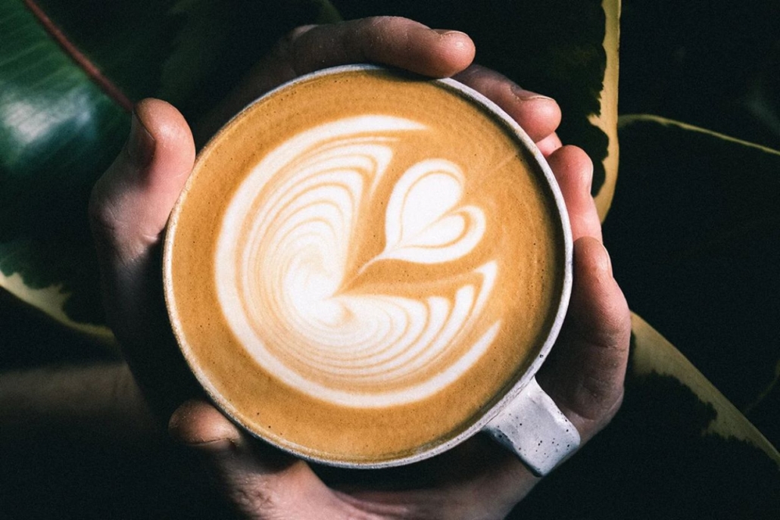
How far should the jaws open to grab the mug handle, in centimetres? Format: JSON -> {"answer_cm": 1.6}
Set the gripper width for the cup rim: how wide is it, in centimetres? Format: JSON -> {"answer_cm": 10.2}
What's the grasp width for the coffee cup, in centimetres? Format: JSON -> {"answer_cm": 10.5}
